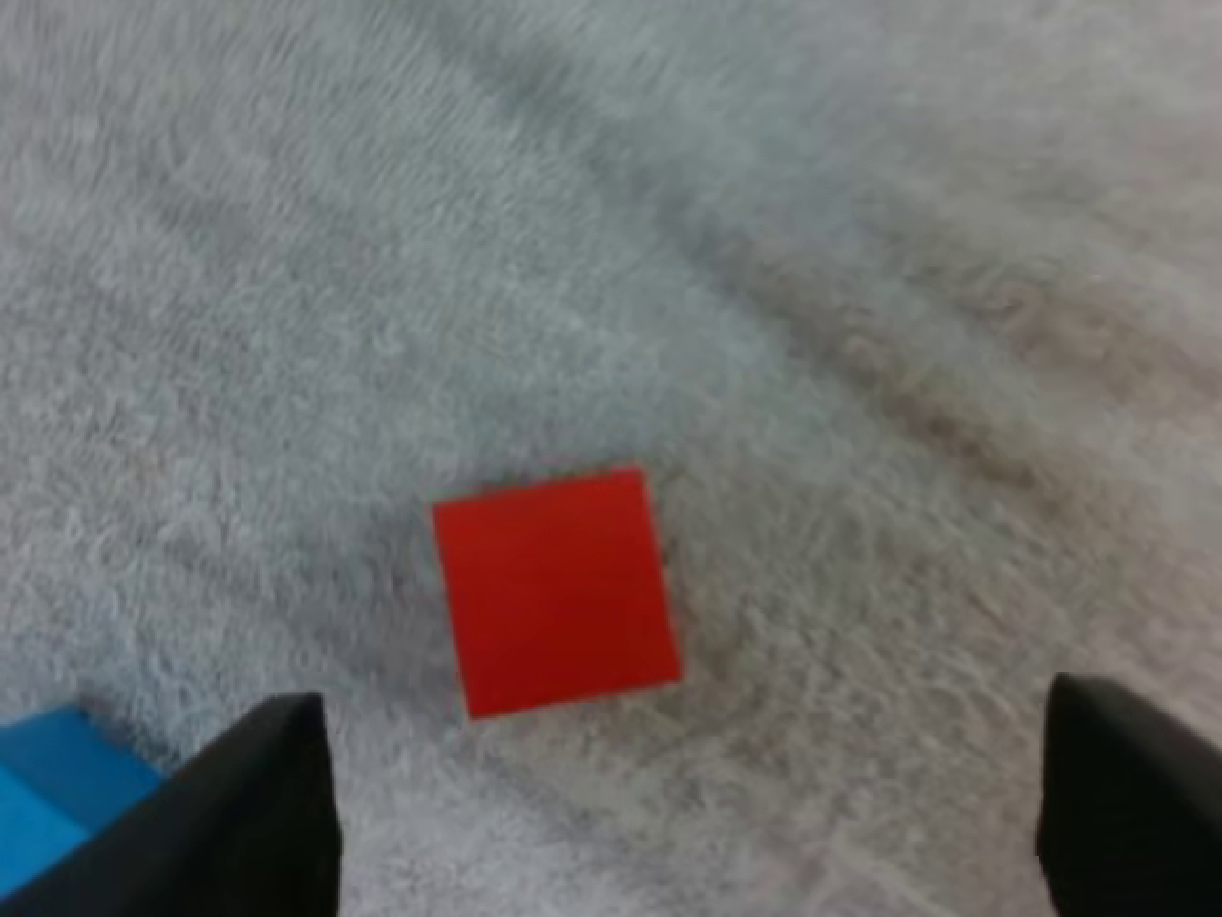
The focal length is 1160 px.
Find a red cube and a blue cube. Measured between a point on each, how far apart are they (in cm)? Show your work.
Red cube: pixel (556, 595), depth ≈ 20.5 cm
Blue cube: pixel (58, 791), depth ≈ 20.6 cm
Gap across the image ≈ 9.4 cm
Depth gap = 20.6 - 20.5 = 0.1 cm
Straight-line distance = sqrt(gap across the image^2 + depth gap^2) = sqrt(9.4^2 + 0.1^2) = 9.4 cm
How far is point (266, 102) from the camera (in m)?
0.244
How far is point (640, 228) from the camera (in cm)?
24.7
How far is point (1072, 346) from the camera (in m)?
0.250
